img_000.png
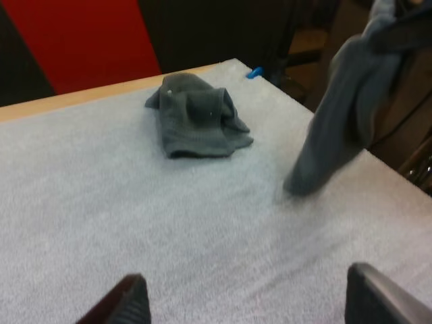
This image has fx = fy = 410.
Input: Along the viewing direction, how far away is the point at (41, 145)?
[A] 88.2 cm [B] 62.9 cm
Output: B
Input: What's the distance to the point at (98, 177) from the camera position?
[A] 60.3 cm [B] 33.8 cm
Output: A
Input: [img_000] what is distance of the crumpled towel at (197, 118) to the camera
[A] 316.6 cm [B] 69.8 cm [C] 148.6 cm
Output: B
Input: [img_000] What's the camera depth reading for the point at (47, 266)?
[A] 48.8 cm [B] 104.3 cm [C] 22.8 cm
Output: A
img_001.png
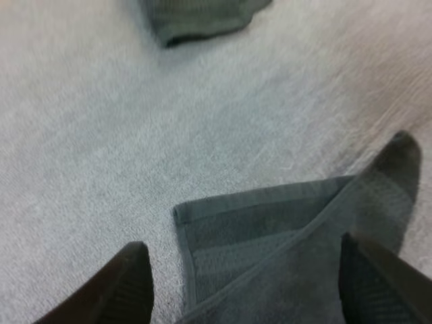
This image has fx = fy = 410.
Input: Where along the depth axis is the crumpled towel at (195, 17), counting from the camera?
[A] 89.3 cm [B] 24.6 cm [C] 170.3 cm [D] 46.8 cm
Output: D
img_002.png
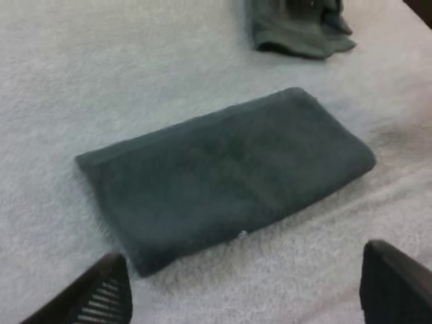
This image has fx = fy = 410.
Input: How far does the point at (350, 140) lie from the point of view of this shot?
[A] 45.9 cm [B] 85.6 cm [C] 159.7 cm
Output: A
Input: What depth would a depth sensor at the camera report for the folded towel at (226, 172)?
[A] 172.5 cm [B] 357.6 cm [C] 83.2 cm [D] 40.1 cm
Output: D
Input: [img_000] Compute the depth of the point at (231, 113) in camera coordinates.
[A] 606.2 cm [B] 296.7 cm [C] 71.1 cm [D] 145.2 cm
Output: C
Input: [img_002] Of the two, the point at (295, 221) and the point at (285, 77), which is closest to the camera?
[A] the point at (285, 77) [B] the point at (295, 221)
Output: B
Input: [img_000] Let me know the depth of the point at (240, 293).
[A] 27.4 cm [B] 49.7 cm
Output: B
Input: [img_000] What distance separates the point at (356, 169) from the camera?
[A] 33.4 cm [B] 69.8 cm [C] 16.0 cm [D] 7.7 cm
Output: B
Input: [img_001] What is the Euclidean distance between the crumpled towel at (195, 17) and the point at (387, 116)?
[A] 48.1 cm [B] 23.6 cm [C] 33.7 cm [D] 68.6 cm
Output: B
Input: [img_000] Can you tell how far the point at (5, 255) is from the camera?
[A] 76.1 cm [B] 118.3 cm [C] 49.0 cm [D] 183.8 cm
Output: C
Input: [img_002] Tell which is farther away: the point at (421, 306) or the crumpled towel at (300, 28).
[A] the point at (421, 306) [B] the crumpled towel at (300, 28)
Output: B
